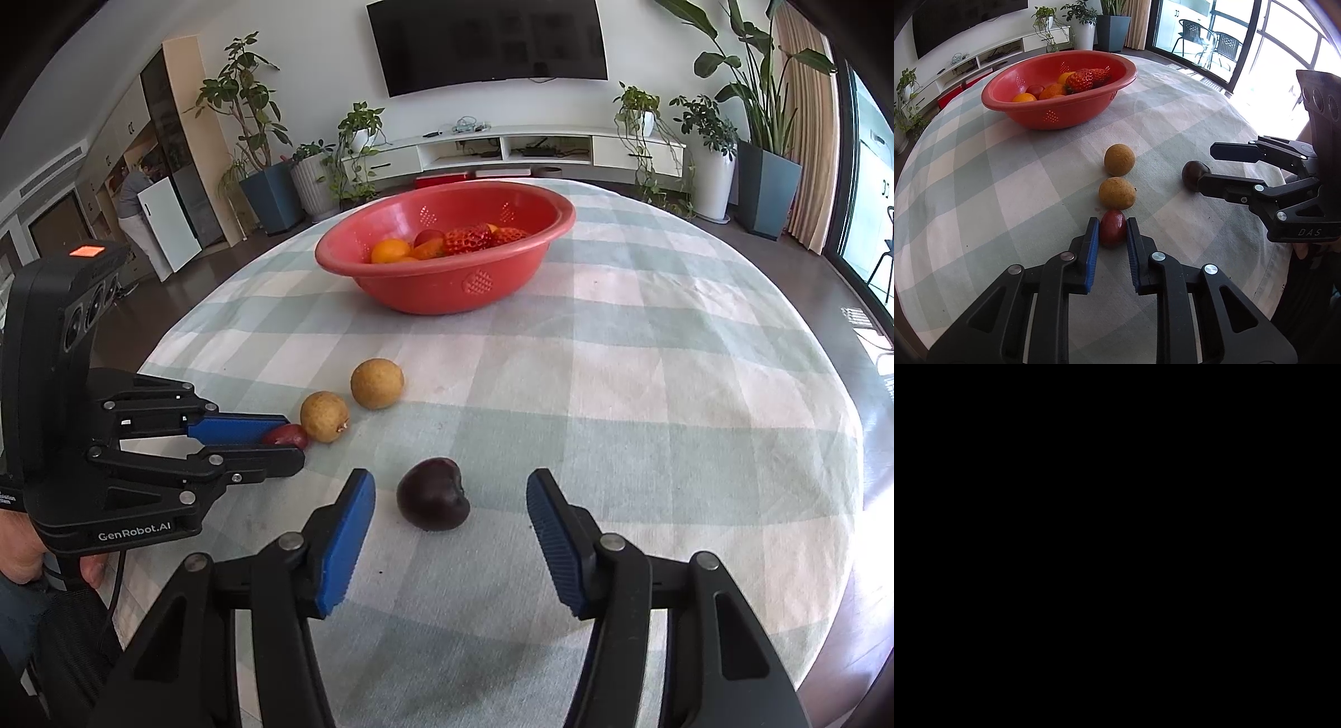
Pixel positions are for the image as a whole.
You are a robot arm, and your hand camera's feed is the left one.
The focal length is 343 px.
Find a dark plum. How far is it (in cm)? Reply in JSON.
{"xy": [433, 493], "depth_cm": 12.6}
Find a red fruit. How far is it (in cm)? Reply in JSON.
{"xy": [291, 435], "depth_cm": 16.8}
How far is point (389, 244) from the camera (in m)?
0.266
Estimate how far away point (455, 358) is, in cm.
20.4
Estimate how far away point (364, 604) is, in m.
0.117
